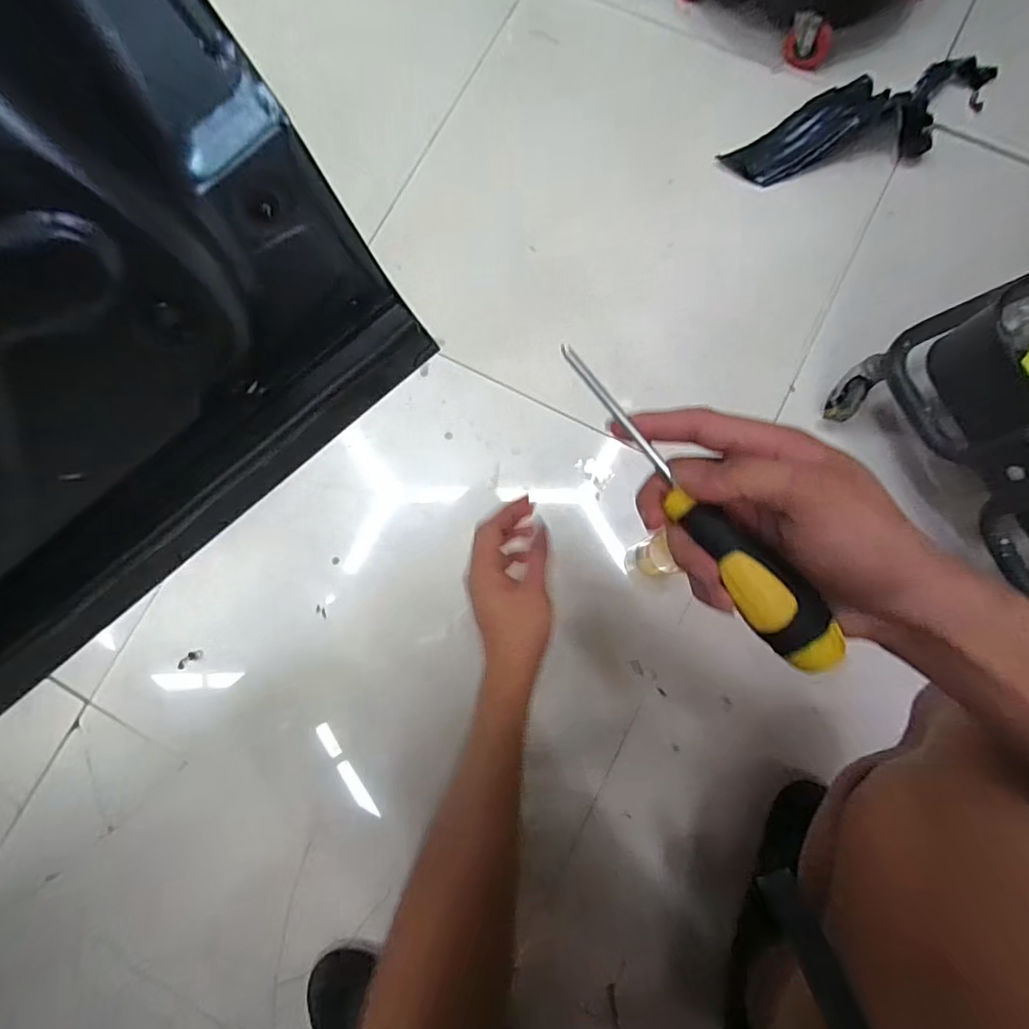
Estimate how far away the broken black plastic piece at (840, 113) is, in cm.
71.7
